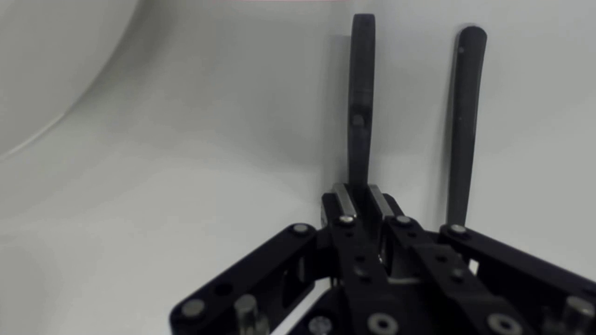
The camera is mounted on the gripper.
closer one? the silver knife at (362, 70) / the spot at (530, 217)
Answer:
silver knife at (362, 70)
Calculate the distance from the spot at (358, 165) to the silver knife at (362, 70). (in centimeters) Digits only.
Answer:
4.6
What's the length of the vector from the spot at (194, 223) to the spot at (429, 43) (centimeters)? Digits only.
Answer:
14.9
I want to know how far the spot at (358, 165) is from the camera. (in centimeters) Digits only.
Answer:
15.9
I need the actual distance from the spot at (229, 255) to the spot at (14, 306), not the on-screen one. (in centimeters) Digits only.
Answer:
10.5
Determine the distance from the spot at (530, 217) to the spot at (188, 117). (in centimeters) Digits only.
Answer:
19.7
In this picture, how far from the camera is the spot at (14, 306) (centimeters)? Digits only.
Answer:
15.5
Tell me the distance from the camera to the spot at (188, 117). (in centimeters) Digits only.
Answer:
15.1
